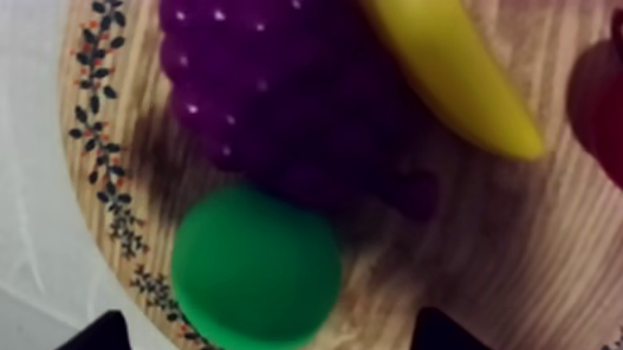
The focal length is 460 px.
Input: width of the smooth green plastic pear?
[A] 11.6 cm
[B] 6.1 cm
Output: B
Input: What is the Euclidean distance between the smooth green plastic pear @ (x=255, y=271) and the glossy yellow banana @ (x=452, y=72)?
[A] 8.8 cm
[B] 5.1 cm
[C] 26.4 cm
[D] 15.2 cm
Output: A
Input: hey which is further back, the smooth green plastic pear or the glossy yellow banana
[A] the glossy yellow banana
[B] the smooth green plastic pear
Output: B
